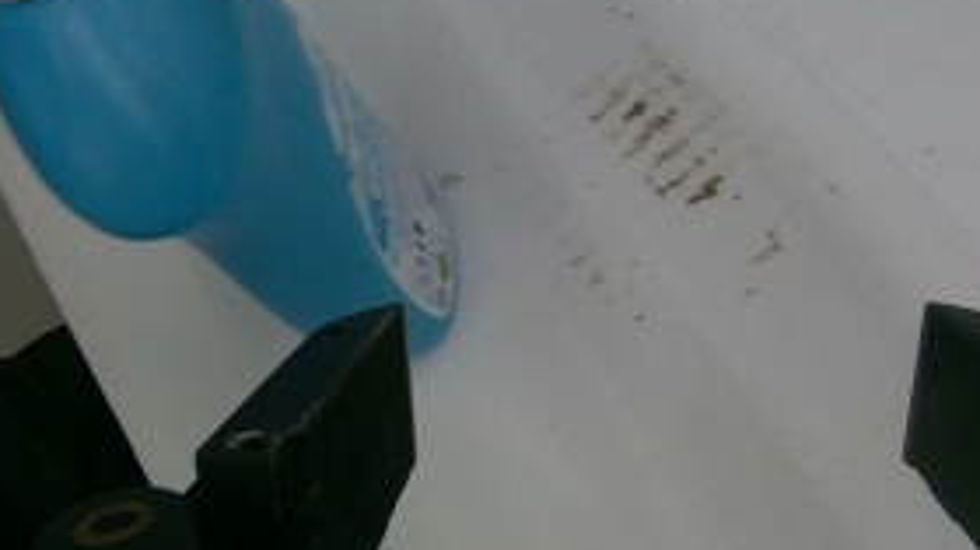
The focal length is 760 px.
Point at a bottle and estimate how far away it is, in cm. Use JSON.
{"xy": [197, 127], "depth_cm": 14.8}
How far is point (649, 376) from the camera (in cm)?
27.6
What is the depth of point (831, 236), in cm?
28.1
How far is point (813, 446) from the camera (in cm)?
26.2
